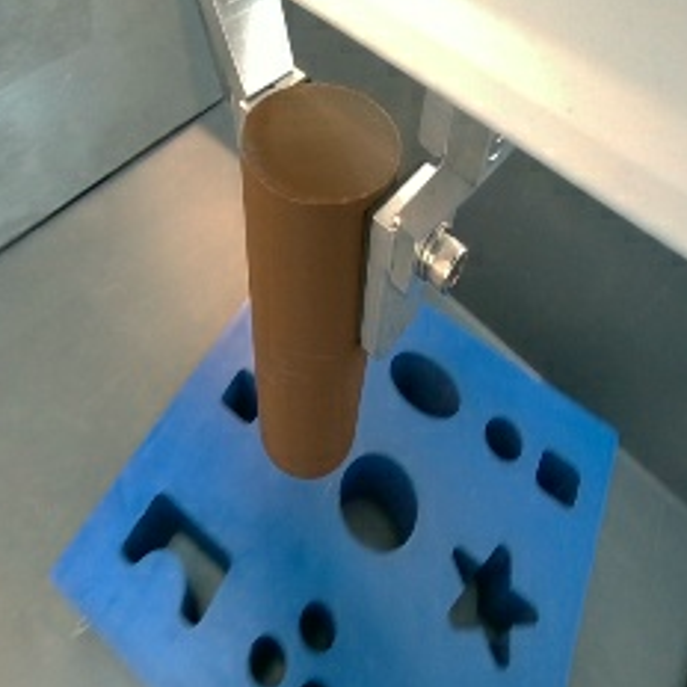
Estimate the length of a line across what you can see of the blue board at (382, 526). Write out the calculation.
Actual size ≈ 27.3 cm
Edge pixels: (88, 521), (597, 530)
Size in pixels = √((597 − 88)² + (530 − 521)²) = 509 px
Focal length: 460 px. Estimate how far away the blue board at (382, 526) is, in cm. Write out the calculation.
Distance from the camera = focal length × actual size / size in pixels = 460 × 27.3 / 509 = 24.7 cm
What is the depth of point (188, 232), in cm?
39.8
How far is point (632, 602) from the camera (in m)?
0.286
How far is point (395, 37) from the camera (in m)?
0.083
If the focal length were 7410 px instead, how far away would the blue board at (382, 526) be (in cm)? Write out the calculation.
Distance from the camera = focal length × actual size / size in pixels = 7410 × 27.3 / 509 = 397.4 cm
